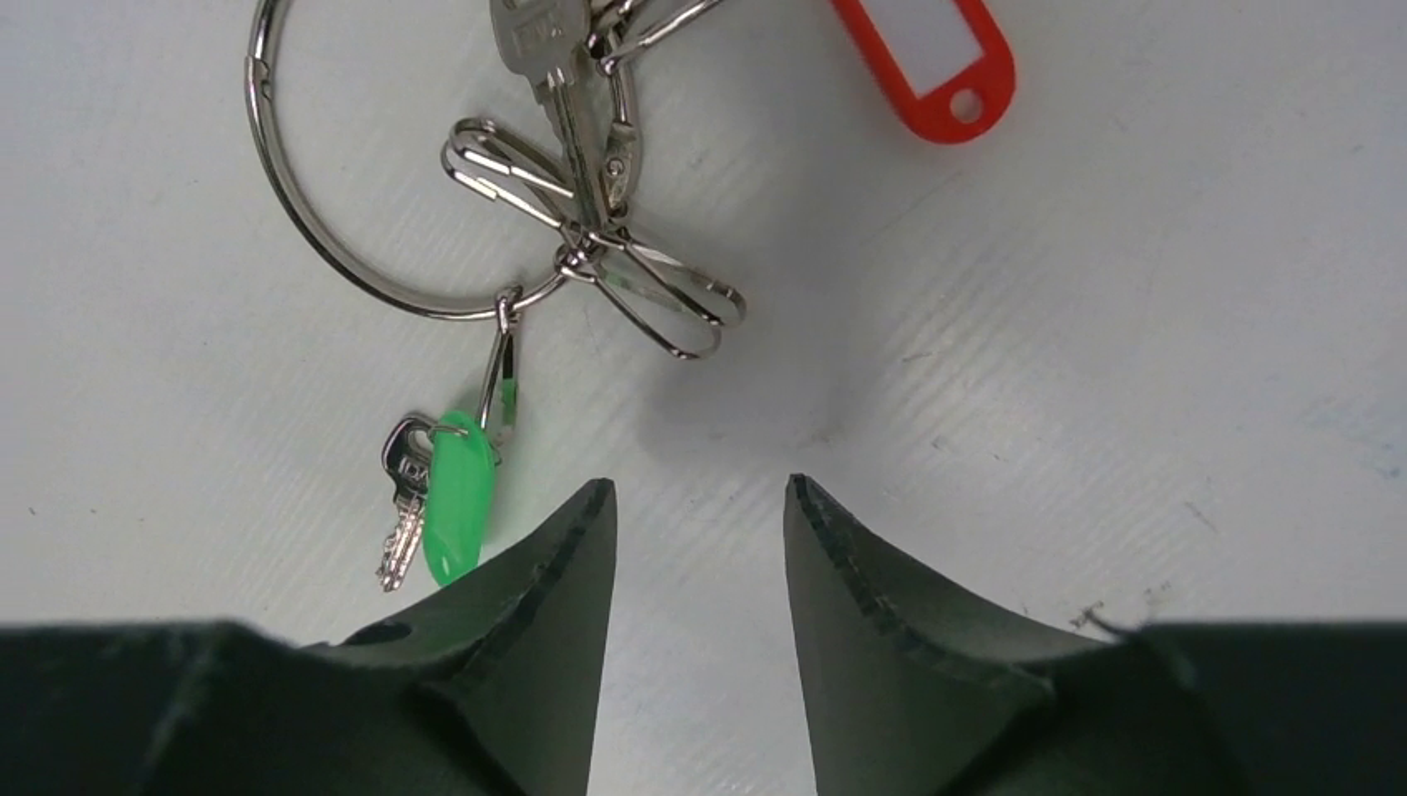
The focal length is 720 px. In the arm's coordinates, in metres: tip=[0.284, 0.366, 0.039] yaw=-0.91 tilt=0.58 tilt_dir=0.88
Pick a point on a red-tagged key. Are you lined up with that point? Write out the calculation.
Red-tagged key: pixel (929, 42)
Where the gripper would land: (711, 452)
Offset right in the image ≈ 0.041 m
Offset up in the image ≈ 0.087 m
Image right, in the arm's axes = (cos(yaw), sin(yaw)) = (cos(-0.91), sin(-0.91)) = (0.614, -0.790)
Image up, in the arm's axes = (-sin(yaw), cos(yaw)) = (0.790, 0.614)
Move = offset right × image right + offset up × image up = 0.041 × (0.614, -0.790) + 0.087 × (0.790, 0.614) = (0.094, 0.021) m
Target = tip + move = (0.284, 0.366) + (0.094, 0.021) = (0.378, 0.387) m
Length of the move = √(0.094² + 0.021²) = 0.096 m
Lined up (within 0.02 m)? 0.096 ≥ 0.02, so no
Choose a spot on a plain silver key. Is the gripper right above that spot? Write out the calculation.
Plain silver key: pixel (402, 455)
Where the gripper would land: (711, 452)
Offset right in the image ≈ -0.078 m
Offset up in the image ≈ -0.004 m
Image right, in the arm's axes = (cos(yaw), sin(yaw)) = (cos(-0.91), sin(-0.91)) = (0.614, -0.790)
Image up, in the arm's axes = (-sin(yaw), cos(yaw)) = (0.790, 0.614)
Move = offset right × image right + offset up × image up = -0.078 × (0.614, -0.790) + (-0.004) × (0.790, 0.614) = (-0.051, 0.059) m
Target = tip + move = (0.284, 0.366) + (-0.051, 0.059) = (0.233, 0.425) m
Length of the move = √((-0.051)² + 0.059²) = 0.078 m
Lined up (within 0.02 m)? 0.078 ≥ 0.02, so no
